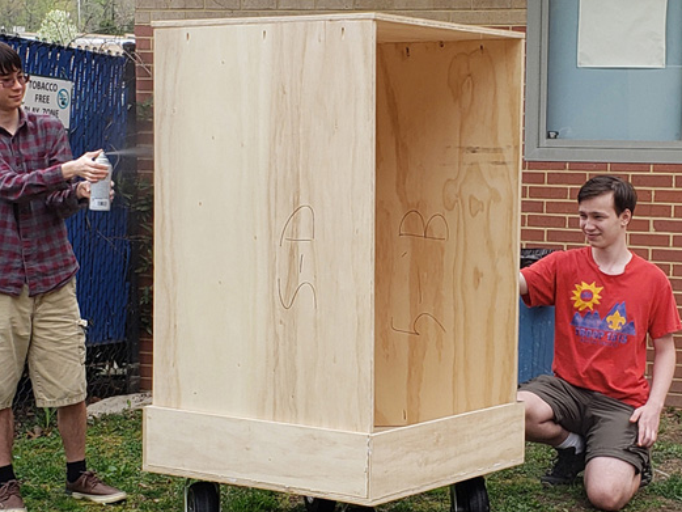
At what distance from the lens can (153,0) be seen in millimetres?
9115

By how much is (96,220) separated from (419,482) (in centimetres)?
389

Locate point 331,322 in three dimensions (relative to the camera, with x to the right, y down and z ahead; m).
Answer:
(-0.03, 0.22, 4.97)

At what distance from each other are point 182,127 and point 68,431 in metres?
1.62

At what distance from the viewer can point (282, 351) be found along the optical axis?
509 cm

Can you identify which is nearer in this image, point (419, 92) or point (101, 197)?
point (419, 92)

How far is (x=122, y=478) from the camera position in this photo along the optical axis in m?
6.59

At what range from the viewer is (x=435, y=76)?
5.72m

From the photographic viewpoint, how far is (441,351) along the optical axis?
5748 millimetres

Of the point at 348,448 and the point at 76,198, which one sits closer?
the point at 348,448

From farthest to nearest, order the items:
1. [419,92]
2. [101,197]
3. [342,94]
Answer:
1. [101,197]
2. [419,92]
3. [342,94]

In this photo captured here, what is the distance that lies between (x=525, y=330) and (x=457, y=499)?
6.70 ft

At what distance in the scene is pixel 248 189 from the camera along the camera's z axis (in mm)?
5127

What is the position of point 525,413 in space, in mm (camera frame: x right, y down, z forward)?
(753, 641, 6037)

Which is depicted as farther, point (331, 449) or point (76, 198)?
point (76, 198)

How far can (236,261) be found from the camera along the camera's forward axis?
5.17 meters

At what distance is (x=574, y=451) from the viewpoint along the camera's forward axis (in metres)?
6.45

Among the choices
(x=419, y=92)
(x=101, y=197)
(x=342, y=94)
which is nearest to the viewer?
(x=342, y=94)

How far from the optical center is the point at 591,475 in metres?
6.09

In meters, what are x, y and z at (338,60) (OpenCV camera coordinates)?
(-0.01, -0.64, 4.88)

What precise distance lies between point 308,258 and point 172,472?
0.98m

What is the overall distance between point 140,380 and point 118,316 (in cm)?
48

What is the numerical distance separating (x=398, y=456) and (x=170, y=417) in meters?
0.88
